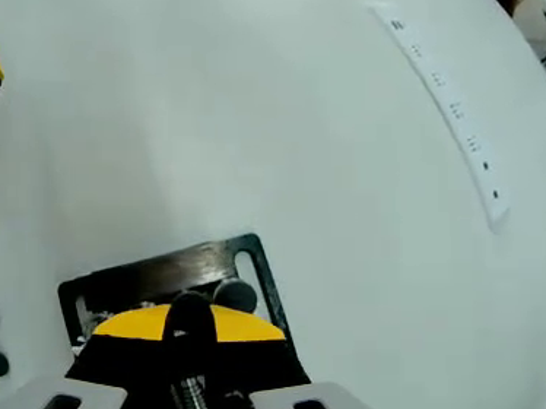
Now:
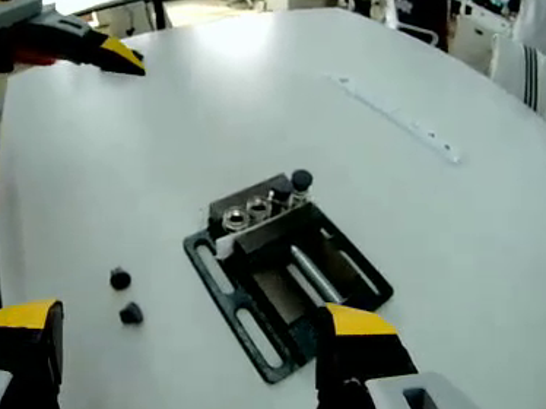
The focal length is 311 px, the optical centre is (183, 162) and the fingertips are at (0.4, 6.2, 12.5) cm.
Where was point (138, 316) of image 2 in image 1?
[3, 368]
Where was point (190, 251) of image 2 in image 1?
[64, 299]
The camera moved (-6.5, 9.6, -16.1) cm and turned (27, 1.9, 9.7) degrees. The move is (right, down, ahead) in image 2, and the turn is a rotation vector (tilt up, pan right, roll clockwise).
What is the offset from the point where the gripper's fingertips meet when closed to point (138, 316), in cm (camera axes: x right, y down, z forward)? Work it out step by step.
In image 1: (3, 368)
Lens distortion: too large to triangulate
Depth by eye ~ 22.1 cm
Right of the camera ~ -3.5 cm
Down from the camera ~ 12.0 cm
Offset = (right, down, depth) - fingertips = (-3.5, 12.0, 22.1) - (0.4, 6.2, 12.5) = (-3.9, 5.8, 9.6) cm
Between the fingers? no
